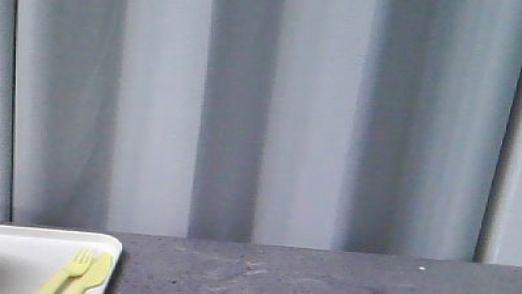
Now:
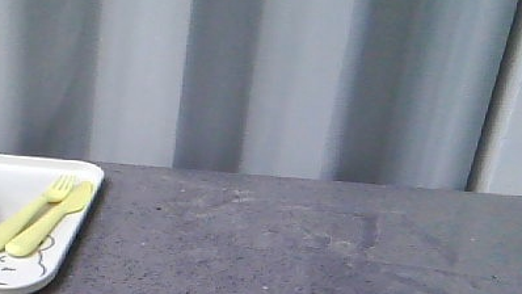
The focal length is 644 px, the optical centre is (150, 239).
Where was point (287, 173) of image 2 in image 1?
[299, 243]
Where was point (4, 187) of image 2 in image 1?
[28, 260]
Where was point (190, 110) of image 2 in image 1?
[204, 184]
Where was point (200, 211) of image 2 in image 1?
[213, 285]
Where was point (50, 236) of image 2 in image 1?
out of view
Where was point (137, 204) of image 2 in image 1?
[153, 277]
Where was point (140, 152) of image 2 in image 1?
[156, 222]
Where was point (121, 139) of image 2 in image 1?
[138, 210]
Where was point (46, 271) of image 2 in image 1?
out of view
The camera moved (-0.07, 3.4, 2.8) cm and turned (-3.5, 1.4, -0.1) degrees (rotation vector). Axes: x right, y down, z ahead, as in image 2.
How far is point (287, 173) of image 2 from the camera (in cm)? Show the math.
Match in image 1: (299, 243)
Lens distortion: small
Corrected for the turn = (299, 243) rotated by (3.5, -1.4, 0.1) degrees = (283, 204)
Disparity in y = 204 - 173 = 31 px
Pixels from centre = 204 - 239 = -35 px
Depth = (focal length · move down - pixels from centre · move ahead) / disparity = (644 · 3.4 - (-35) · 2.8) / 31 = (2189.6 - (-98)) / 31 = 2287.6 / 31 = 73.8 cm
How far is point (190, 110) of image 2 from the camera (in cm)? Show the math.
Match in image 1: (204, 184)
Lens distortion: small
Corrected for the turn = (204, 184) rotated by (3.5, -1.4, 0.1) degrees = (189, 144)
Disparity in y = 144 - 110 = 34 px
Pixels from centre = 144 - 239 = -95 px
Depth = (focal length · move down - pixels from centre · move ahead) / disparity = (644 · 3.4 - (-95) · 2.8) / 34 = (2189.6 - (-266)) / 34 = 2455.6 / 34 = 72.2 cm
